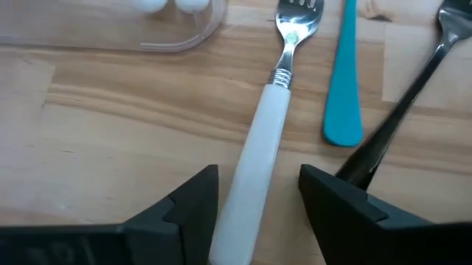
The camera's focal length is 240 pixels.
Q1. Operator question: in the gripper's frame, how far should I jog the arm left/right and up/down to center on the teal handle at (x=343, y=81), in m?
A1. The gripper should go 0.041 meters right and 0.038 meters up.

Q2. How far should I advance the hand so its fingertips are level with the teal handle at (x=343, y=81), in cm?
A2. Approx. 2.4 centimeters.

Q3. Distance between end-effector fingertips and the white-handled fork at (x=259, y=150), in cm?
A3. Around 1.1 centimeters to the white-handled fork at (x=259, y=150).

